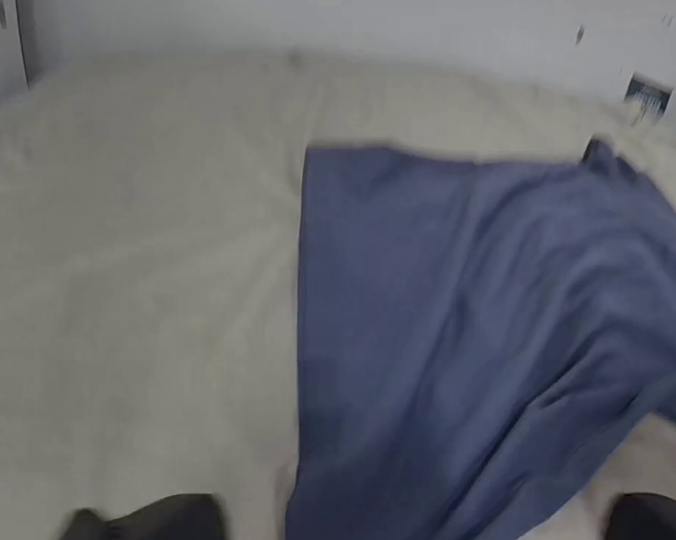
Estimate depth: the point at (x=494, y=355). (Unit: cm) 29.8 centimeters.
Estimate depth: the point at (x=165, y=347). (Unit: cm) 29.8 centimeters.
Estimate depth: the point at (x=370, y=109). (Unit: cm) 65.7 centimeters.
Estimate depth: the point at (x=511, y=33). (Unit: cm) 97.1 centimeters.
